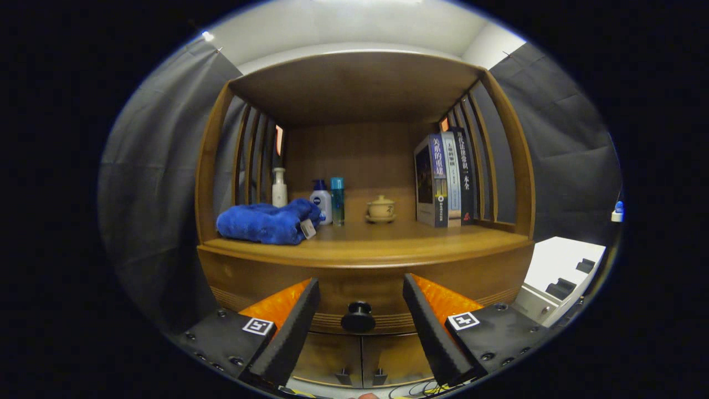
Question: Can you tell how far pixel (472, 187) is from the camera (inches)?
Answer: approx. 14.8 inches

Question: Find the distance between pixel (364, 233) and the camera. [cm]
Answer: approx. 37.0 centimeters

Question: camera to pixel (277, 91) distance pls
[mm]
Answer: approx. 334 millimeters

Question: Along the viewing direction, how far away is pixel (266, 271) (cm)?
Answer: approx. 21.7 centimeters

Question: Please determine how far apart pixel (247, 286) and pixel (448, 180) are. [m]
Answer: approx. 0.462 meters

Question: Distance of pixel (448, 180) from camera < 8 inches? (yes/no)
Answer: no

